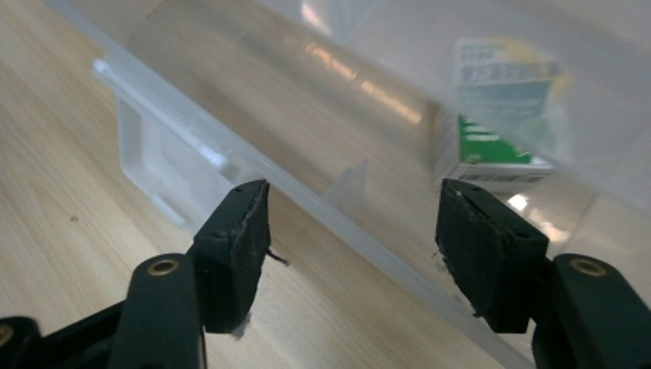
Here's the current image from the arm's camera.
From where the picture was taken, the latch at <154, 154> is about 0.133 m away.
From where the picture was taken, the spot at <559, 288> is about 0.062 m away.
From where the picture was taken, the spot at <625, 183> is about 0.177 m away.
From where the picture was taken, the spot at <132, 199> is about 0.202 m away.
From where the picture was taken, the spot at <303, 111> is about 0.207 m away.
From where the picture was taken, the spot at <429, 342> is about 0.165 m away.
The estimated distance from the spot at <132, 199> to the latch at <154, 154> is 0.086 m.
